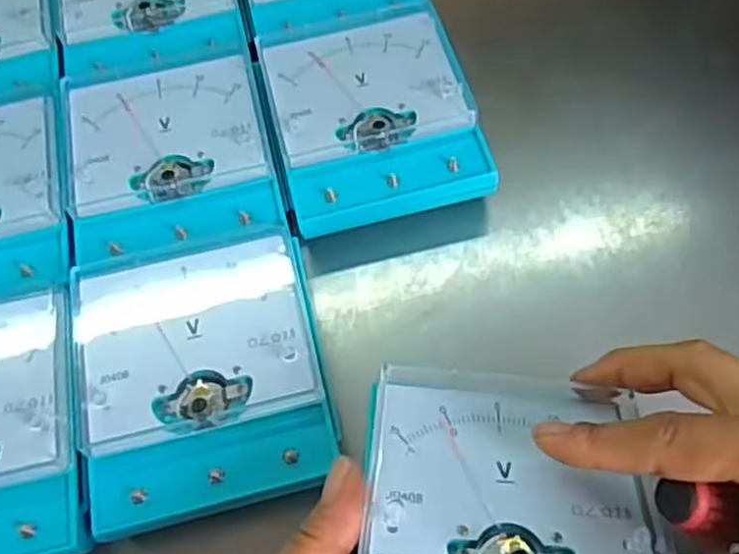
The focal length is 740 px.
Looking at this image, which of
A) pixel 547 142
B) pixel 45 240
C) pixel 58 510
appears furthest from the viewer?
pixel 547 142

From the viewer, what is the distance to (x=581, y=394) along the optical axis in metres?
0.29

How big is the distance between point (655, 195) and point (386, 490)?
0.22 meters

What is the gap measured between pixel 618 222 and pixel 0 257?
298 millimetres

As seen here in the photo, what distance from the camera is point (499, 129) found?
397 mm

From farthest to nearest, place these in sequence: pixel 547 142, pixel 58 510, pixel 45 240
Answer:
pixel 547 142 → pixel 45 240 → pixel 58 510

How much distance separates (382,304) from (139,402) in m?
0.12

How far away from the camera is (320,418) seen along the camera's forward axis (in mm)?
304

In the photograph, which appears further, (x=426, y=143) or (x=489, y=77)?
(x=489, y=77)

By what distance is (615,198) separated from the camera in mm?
374

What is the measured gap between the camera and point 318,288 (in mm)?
359

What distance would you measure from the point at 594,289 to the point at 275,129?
173 millimetres

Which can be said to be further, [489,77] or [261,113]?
[489,77]

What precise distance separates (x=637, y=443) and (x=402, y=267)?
160 millimetres

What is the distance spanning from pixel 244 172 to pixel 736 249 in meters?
0.25

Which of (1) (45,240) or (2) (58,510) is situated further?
(1) (45,240)

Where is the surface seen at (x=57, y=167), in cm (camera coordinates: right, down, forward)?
(-15.1, -5.4, 36.1)

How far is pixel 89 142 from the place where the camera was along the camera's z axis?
1.205 ft

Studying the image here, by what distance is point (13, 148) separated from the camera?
1.211 ft

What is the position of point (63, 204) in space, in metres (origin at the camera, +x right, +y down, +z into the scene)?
(-0.145, -0.035, 0.353)

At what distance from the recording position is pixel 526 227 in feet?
1.21

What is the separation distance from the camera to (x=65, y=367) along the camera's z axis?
1.021 ft

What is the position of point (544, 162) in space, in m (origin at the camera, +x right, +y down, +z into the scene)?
(0.093, -0.061, 0.388)
